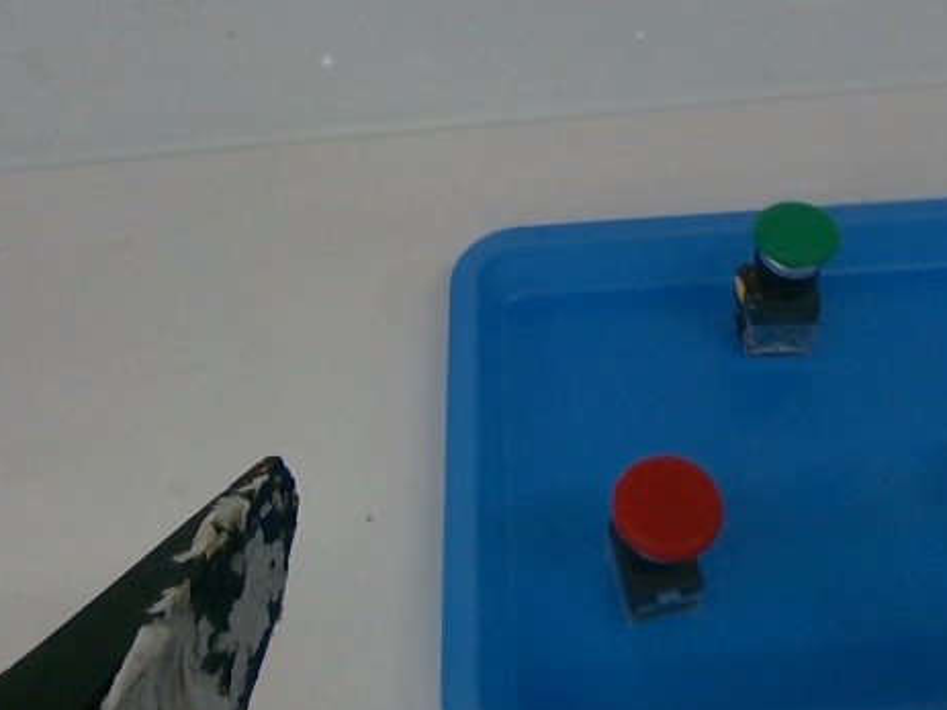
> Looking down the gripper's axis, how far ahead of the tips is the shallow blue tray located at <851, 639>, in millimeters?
around 133 mm
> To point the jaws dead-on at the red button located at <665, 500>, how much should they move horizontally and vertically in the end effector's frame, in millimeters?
26 mm right / 131 mm down
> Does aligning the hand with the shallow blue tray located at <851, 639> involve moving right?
yes
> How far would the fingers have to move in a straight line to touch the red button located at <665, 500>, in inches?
around 7.4 in
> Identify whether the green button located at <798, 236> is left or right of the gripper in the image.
right
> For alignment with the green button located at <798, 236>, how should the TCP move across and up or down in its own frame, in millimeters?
94 mm right / 88 mm down
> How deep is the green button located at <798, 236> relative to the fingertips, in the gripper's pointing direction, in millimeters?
around 248 mm
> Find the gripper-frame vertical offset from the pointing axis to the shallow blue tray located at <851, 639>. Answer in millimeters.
206 mm down
